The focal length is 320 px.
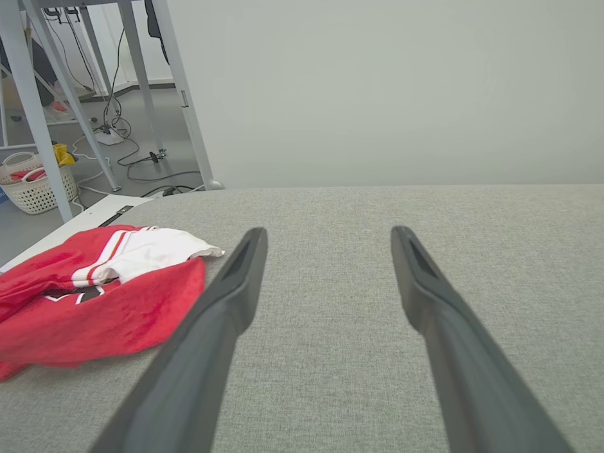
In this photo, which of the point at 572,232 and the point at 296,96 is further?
the point at 296,96

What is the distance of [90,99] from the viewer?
2.239 meters

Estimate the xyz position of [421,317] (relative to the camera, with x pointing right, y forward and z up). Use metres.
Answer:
(0.031, 0.079, -0.023)

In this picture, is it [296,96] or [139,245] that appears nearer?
[139,245]

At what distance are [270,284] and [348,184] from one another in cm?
45.4

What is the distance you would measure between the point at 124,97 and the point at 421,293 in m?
3.313

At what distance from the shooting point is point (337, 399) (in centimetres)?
21.8

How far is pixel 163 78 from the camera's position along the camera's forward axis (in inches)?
107.42

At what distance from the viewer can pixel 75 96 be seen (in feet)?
3.690

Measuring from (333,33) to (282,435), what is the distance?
0.582 meters

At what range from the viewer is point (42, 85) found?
1.911m

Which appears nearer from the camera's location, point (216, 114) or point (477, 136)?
point (477, 136)

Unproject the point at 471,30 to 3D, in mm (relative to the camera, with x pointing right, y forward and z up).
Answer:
(284, 493, 329)

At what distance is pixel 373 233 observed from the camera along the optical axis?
13.86 inches

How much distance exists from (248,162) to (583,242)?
611 mm

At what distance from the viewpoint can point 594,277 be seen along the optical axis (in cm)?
27.1

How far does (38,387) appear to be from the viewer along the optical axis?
0.249 meters
